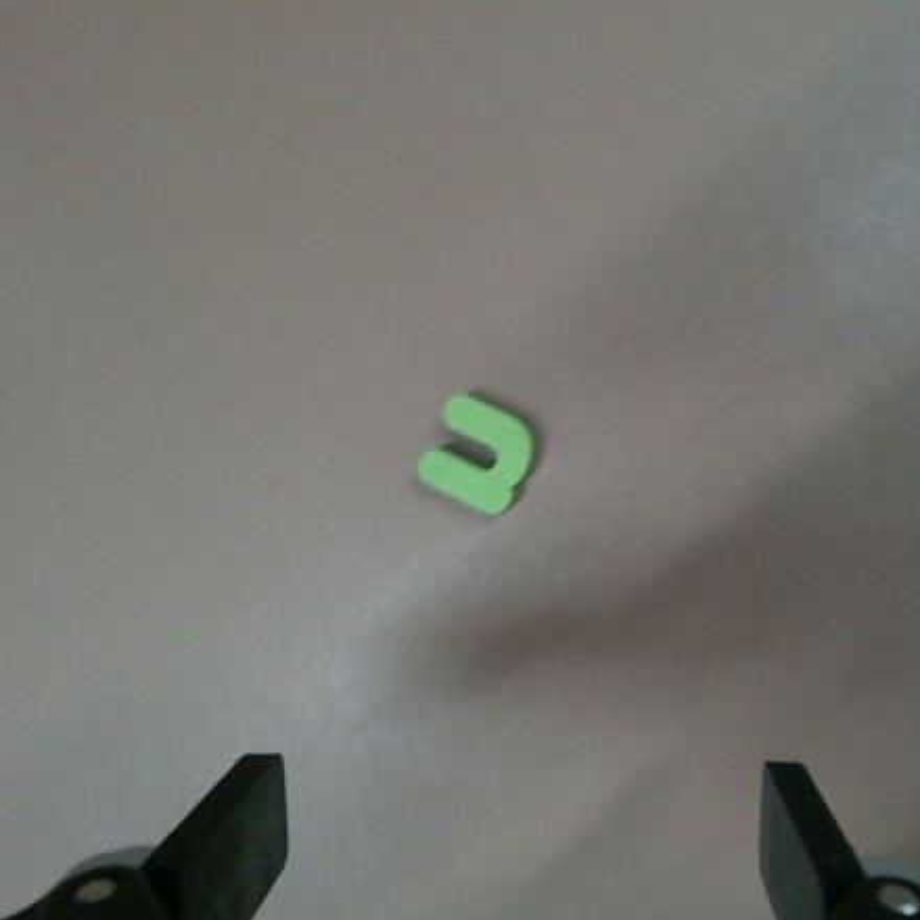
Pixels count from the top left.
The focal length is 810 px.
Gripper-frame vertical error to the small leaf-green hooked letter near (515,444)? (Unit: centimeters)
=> Up 7 cm.
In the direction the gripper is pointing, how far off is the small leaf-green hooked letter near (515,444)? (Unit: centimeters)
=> Roughly 4 cm.
